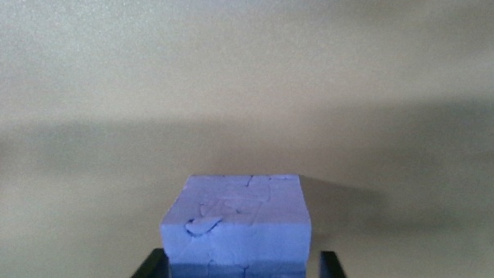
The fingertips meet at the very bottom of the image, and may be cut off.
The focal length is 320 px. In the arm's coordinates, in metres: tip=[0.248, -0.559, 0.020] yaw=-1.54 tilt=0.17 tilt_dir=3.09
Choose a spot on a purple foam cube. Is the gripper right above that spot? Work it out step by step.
Purple foam cube: at (237, 256)
Going straight down, the gripper lands at: (244, 272)
Gap right in the image ≈ 0.000 m
Gap up in the image ≈ 0.029 m
Image right, in the arm's axes = (cos(yaw), sin(yaw)) = (cos(-1.54), sin(-1.54)) = (0.031, -1.000)
Image up, in the arm's axes = (-sin(yaw), cos(yaw)) = (1.000, 0.031)
Move = gap right * image right + gap up * image up = 0.000 * (0.031, -1.000) + 0.029 * (1.000, 0.031) = (0.029, 0.001) m
Goal = tip + move = (0.248, -0.559) + (0.029, 0.001) = (0.277, -0.558) m
Length of the move = sqrt(0.029^2 + 0.001^2) = 0.029 m
Lined up (within 0.02 m)? 0.029 >= 0.02, so no
